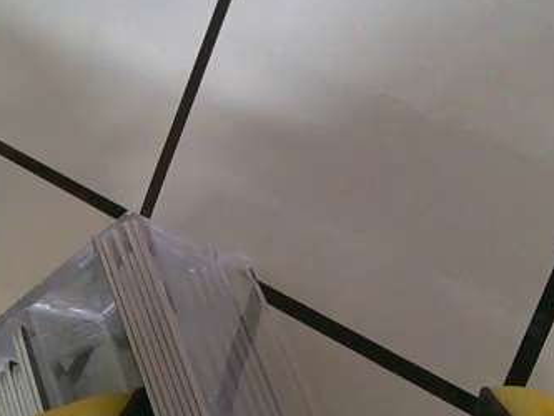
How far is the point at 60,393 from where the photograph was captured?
10.8 centimetres

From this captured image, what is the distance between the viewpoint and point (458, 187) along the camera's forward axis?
5.42 inches

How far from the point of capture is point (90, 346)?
0.355 feet

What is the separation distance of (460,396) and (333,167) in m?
0.06

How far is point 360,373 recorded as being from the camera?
0.15m

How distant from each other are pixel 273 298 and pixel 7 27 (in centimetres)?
12.5

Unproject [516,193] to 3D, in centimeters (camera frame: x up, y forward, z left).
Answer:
(0.3, 13.2, -4.9)

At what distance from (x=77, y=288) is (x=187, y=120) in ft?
0.24

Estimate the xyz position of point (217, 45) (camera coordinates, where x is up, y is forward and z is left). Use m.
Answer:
(0.042, 0.168, 0.015)

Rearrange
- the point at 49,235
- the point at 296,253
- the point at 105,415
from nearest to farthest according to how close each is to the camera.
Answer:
the point at 105,415
the point at 296,253
the point at 49,235

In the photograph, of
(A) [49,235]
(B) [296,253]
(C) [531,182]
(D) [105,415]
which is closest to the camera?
(D) [105,415]

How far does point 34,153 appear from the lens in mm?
197

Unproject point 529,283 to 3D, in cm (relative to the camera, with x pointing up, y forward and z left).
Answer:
(-1.5, 13.0, -5.1)

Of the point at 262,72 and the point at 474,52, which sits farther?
the point at 262,72

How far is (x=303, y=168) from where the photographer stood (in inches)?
6.10

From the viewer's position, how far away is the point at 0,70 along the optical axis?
0.677ft

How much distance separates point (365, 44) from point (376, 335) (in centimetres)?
6.6

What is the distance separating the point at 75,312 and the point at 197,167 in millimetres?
66

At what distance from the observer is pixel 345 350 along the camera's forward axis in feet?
0.48

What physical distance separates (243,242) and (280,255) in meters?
0.01

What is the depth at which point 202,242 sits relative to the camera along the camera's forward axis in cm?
16.6
